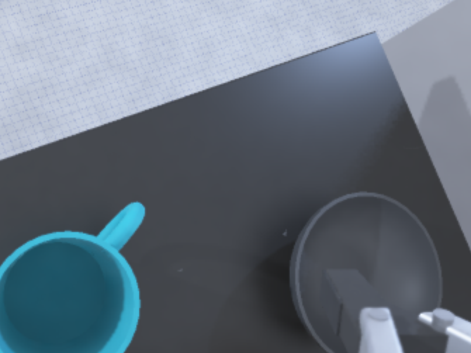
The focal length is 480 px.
How far must the end effector move forward until its tips are level with the mug near <66, 300> in cm? Use a full sentence.
Answer: The forward offset of the mug near <66, 300> from the gripper's fingertips along the gripper's axis is 17.2 cm.
wrist camera vertical offset from the gripper axis to the mug near <66, 300>
Answer in cm. Use a full sentence.
Answer: In the end effector frame, the vertical misalignment between the approach axis and the mug near <66, 300> is 11.7 cm down.
Quick sanity check: is the point at <338, 85> closer than 60 cm to the end effector tips?
Answer: Yes
Does reaching the bowl near <370, 249> mean moving the hand left or right? Tell me briefly.
Answer: The bowl near <370, 249> is positioned to the gripper's right.
In which lateral direction, left or right, does the mug near <66, 300> sit relative to the gripper? Tell me briefly.
Answer: Measured against the claw, the mug near <66, 300> lies left.
